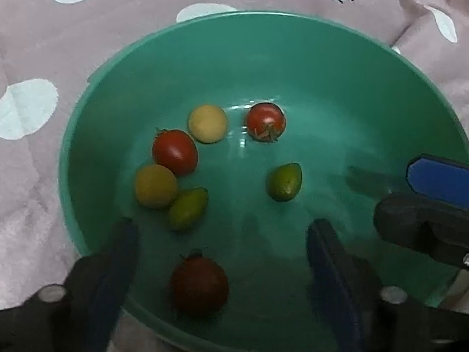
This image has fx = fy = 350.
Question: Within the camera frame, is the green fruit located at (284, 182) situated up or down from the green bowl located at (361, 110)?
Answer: down

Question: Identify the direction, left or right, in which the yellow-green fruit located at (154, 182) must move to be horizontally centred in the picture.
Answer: right

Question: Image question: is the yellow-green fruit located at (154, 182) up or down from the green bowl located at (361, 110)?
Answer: down

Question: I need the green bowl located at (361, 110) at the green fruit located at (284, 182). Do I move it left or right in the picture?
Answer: left

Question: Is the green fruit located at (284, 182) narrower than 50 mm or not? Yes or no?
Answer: Yes.

